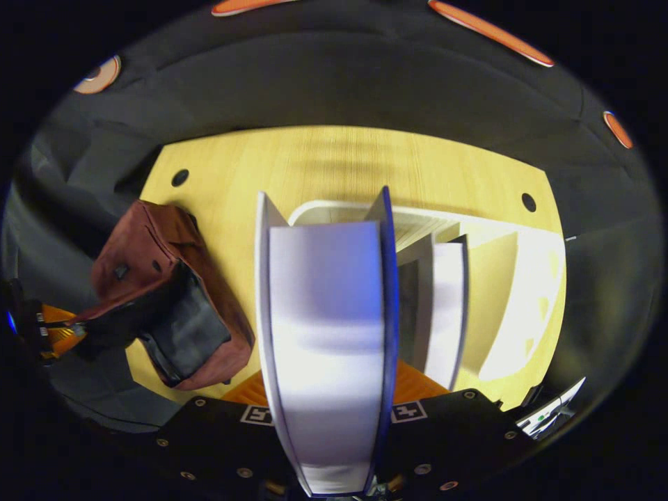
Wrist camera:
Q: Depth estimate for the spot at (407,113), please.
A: 333 millimeters
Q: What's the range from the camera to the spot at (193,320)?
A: 332 millimeters
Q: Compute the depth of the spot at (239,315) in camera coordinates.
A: 363 millimeters
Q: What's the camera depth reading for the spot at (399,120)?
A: 370 millimeters
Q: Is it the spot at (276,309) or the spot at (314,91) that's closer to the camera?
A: the spot at (276,309)
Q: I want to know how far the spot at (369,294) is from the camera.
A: 77 millimeters
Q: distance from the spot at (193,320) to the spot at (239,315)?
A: 90 millimeters
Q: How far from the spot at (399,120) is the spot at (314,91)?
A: 184 millimeters
